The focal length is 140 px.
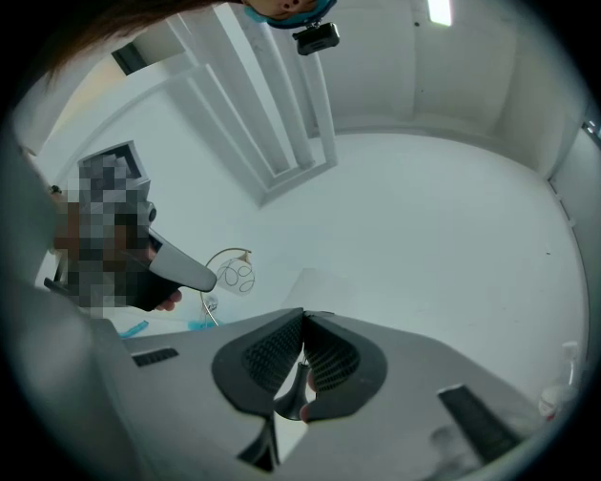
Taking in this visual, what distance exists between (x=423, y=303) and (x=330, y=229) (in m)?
0.54

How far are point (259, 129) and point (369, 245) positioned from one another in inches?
35.34

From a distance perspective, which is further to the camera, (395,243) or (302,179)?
(302,179)

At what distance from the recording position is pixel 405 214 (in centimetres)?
63.4

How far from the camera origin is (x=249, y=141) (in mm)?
714

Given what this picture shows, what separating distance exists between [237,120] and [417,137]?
135.1 cm

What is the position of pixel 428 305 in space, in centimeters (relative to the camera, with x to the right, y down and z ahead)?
(52.7, 27.2, 44.4)

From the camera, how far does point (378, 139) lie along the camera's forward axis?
3.057ft

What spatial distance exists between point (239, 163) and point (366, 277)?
0.85 metres

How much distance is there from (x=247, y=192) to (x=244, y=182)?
0.194 feet

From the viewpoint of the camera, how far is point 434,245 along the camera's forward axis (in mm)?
529

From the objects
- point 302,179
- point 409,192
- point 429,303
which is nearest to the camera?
point 429,303

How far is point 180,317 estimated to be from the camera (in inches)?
18.45

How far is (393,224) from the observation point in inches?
24.95

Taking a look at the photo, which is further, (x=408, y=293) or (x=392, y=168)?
(x=392, y=168)

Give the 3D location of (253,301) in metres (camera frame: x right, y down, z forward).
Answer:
(-0.237, 0.304, 0.674)

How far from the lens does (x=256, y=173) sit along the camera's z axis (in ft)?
2.72

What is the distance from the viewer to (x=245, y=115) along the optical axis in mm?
621

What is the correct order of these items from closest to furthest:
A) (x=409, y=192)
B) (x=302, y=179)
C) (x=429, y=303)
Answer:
(x=429, y=303) → (x=409, y=192) → (x=302, y=179)

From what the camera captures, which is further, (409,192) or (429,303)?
(409,192)

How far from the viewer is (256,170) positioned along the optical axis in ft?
2.71

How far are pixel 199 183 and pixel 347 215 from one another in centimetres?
71.1

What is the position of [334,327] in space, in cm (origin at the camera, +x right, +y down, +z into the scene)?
(2.0, 5.1, 7.6)
